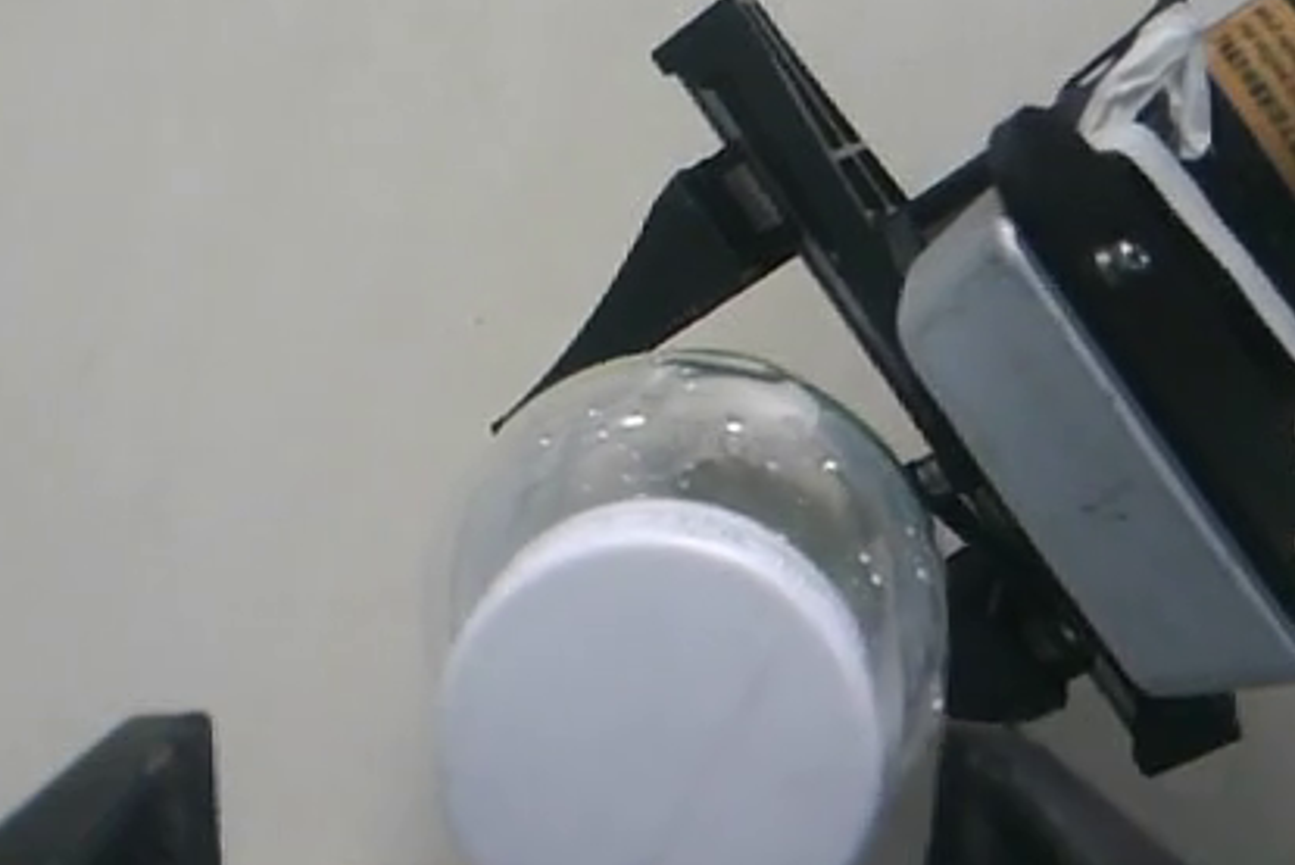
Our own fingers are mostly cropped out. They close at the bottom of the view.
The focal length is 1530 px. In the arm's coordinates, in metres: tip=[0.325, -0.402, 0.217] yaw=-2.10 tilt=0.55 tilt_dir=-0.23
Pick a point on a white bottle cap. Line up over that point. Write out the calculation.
White bottle cap: at (663, 729)
Going straight down, the gripper lands at: (627, 812)
Offset right in the picture ≈ 0.004 m
Offset up in the picture ≈ 0.008 m
Picture right, in the arm's axes = (cos(yaw), sin(yaw)) = (cos(-2.10), sin(-2.10)) = (-0.505, -0.863)
Picture up, in the arm's axes = (-sin(yaw), cos(yaw)) = (0.863, -0.505)
Move = offset right * picture right + offset up * picture up = 0.004 * (-0.505, -0.863) + 0.008 * (0.863, -0.505) = (0.005, -0.007) m
Target = tip + move = (0.325, -0.402) + (0.005, -0.007) = (0.330, -0.409) m
Distance to move = sqrt(0.005^2 + (-0.007)^2) = 0.009 m
Lined up to begin with (within 0.02 m)? 0.009 < 0.02, so yes
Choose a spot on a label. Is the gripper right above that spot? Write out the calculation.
Label: at (1274, 70)
Going straight down, the gripper lands at: (627, 812)
Offset right in the picture ≈ 0.091 m
Offset up in the picture ≈ 0.110 m
Picture right, in the arm's axes = (cos(yaw), sin(yaw)) = (cos(-2.10), sin(-2.10)) = (-0.505, -0.863)
Picture up, in the arm's axes = (-sin(yaw), cos(yaw)) = (0.863, -0.505)
Move = offset right * picture right + offset up * picture up = 0.091 * (-0.505, -0.863) + 0.110 * (0.863, -0.505) = (0.049, -0.134) m
Target = tip + move = (0.325, -0.402) + (0.049, -0.134) = (0.374, -0.536) m
Distance to move = sqrt(0.049^2 + (-0.134)^2) = 0.143 m
Lined up (within 0.02 m)? 0.143 >= 0.02, so no
